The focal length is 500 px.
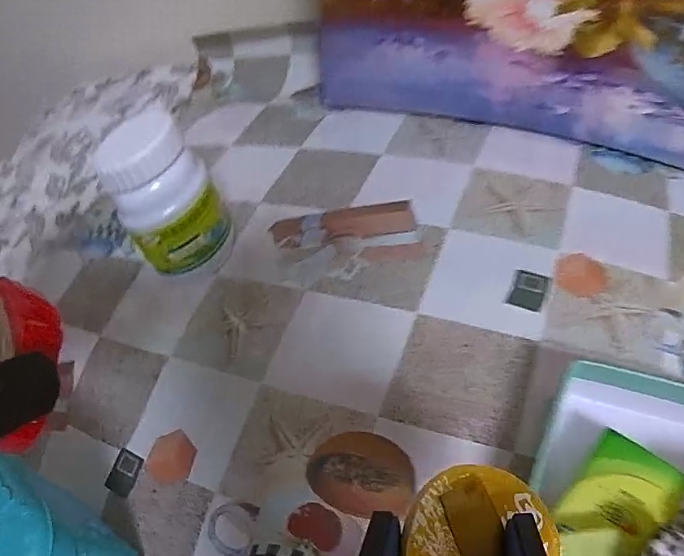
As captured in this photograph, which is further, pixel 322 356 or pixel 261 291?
pixel 261 291

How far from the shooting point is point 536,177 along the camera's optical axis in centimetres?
31.0

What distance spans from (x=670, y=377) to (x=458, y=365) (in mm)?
110

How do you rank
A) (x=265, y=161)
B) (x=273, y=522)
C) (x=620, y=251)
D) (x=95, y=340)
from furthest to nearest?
(x=265, y=161), (x=95, y=340), (x=620, y=251), (x=273, y=522)

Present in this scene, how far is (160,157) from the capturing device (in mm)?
247

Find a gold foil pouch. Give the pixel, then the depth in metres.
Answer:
[479, 554], 0.100 metres

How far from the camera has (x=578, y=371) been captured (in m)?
0.193

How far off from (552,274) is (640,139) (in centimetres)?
14.1

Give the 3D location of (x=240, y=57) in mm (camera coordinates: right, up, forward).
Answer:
(-109, 224, 466)

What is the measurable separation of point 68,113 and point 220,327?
0.485 m

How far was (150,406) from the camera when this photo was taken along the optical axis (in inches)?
10.41

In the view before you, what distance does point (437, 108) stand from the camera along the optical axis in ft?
1.194

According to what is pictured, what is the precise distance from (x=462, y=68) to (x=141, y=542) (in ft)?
1.182

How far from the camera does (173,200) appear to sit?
264 mm

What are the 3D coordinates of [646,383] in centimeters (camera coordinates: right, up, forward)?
(13.1, -4.1, 18.3)

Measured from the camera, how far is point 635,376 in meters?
0.183

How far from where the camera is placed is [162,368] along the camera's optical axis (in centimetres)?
27.8
